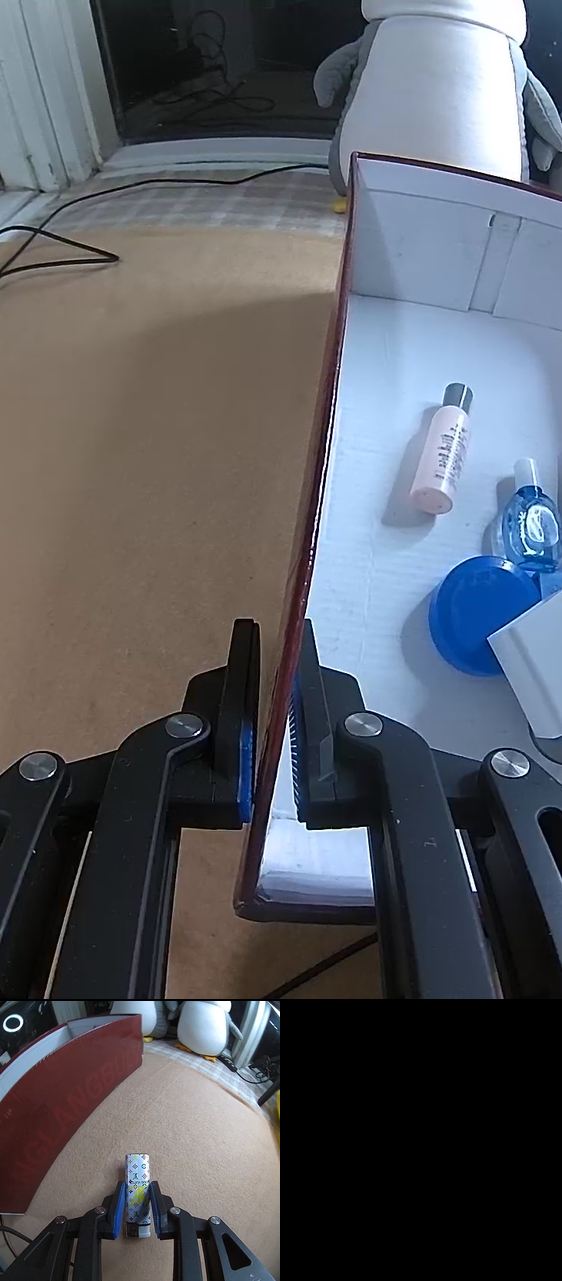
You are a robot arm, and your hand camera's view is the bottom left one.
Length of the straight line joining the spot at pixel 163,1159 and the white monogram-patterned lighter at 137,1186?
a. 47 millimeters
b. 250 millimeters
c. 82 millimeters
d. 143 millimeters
a
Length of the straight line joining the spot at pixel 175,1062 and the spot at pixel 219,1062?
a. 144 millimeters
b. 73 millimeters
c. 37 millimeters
a
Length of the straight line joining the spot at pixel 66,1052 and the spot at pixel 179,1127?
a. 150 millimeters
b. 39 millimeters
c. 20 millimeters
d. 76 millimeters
a
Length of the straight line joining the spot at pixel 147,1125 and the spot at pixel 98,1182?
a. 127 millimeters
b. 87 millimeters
b
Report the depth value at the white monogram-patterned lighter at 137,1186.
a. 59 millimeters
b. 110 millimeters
b
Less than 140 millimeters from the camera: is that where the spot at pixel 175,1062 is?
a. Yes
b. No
b
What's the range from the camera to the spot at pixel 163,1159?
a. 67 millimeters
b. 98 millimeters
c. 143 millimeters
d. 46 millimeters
c
